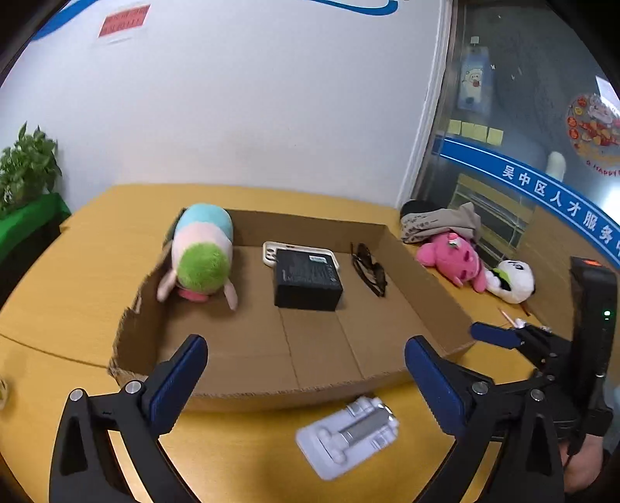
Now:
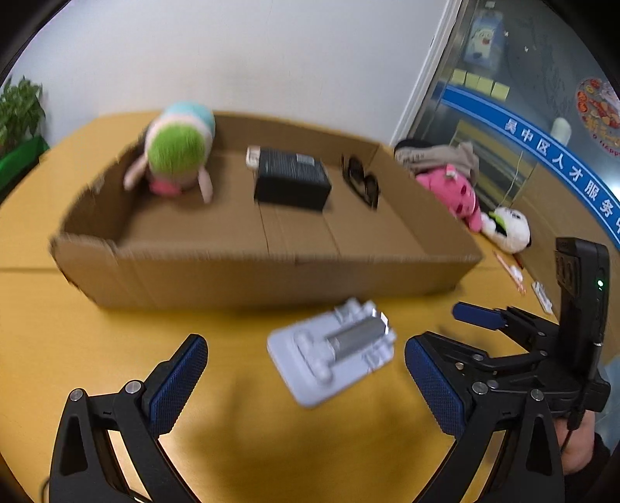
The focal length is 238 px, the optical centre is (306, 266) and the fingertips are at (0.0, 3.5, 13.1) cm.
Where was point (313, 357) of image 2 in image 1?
[331, 446]
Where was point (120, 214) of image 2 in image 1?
[157, 323]
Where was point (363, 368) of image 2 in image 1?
[371, 450]
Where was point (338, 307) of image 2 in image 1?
[350, 405]
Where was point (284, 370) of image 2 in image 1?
[309, 457]
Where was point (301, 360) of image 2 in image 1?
[322, 449]
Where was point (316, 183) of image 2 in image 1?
[329, 287]
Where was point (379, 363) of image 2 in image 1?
[384, 444]
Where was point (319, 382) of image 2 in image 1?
[336, 464]
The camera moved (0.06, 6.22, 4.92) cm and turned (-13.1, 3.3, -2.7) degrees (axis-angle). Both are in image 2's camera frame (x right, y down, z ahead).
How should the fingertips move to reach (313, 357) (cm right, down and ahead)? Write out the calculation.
In image 1: (331, 446)
Lens distortion: too large to triangulate
Depth ≈ 16.2 cm
Right of the camera ≈ 0.5 cm
Down from the camera ≈ 6.5 cm
From the fingertips = (right, down, depth) − fingertips = (0.5, 6.5, 16.2) − (0.0, 3.5, 13.1) = (0.5, 3.0, 3.1) cm
Is that point where the fingertips would close? no
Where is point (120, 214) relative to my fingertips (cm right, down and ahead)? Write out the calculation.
In image 1: (157, 323)
Lens distortion: too large to triangulate
Depth ≈ 19.9 cm
Right of the camera ≈ -20.5 cm
Down from the camera ≈ -5.7 cm
From the fingertips = (right, down, depth) − fingertips = (-20.5, -5.7, 19.9) − (0.0, 3.5, 13.1) = (-20.5, -9.2, 6.8) cm
Is that point where the fingertips would close? no
